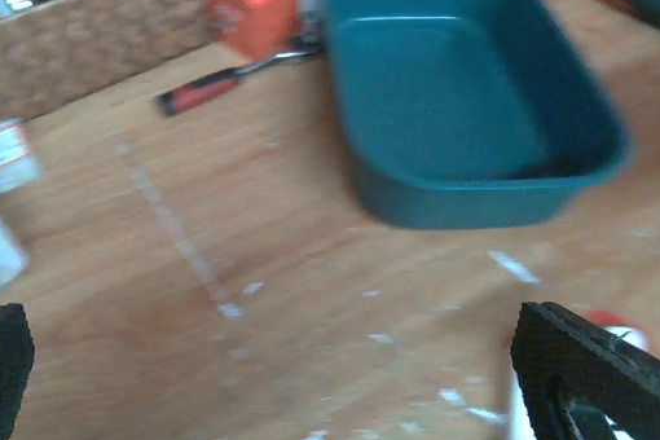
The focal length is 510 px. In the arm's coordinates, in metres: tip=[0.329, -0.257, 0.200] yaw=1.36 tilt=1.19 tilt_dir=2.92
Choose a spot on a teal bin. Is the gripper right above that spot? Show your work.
Teal bin: at (479, 124)
Where the gripper would land: below the image
Error right in the image: about 0.156 m
Error up in the image: about 0.229 m
Image right, in the arm's axes = (cos(yaw), sin(yaw)) = (cos(1.36), sin(1.36)) = (0.209, 0.978)
Image up, in the arm's axes = (-sin(yaw), cos(yaw)) = (-0.978, 0.209)
Move = error right * image right + error up * image up = 0.156 * (0.209, 0.978) + 0.229 * (-0.978, 0.209) = (-0.191, 0.200) m
Target = tip + move = (0.329, -0.257) + (-0.191, 0.200) = (0.138, -0.057) m
Distance to move = sqrt((-0.191)^2 + 0.200^2) = 0.277 m
Lined up (within 0.02 m)? 0.277 >= 0.02, so no
